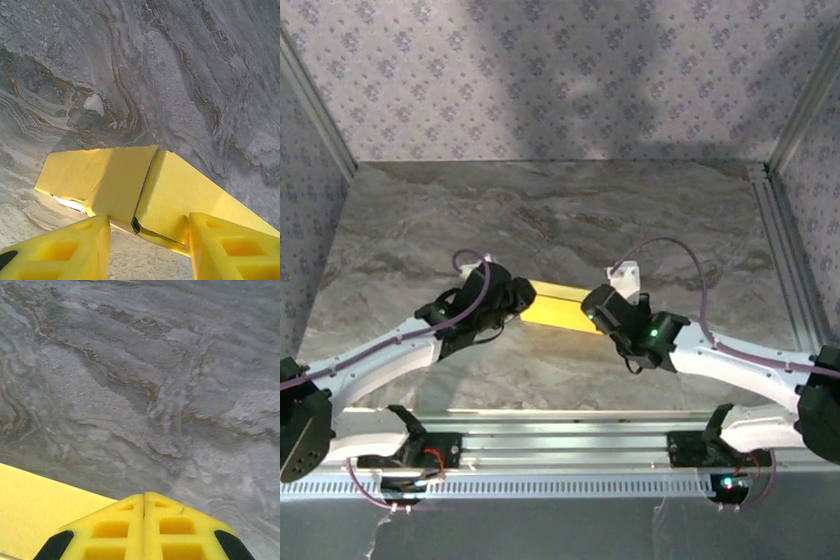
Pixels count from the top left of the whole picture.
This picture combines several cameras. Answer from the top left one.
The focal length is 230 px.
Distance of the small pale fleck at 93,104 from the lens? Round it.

around 0.22 m

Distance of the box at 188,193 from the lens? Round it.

around 0.10 m

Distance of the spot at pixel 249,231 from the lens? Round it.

around 0.07 m

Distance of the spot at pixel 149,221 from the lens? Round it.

around 0.08 m

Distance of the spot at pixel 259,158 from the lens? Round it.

around 0.41 m

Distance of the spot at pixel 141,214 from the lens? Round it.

around 0.08 m

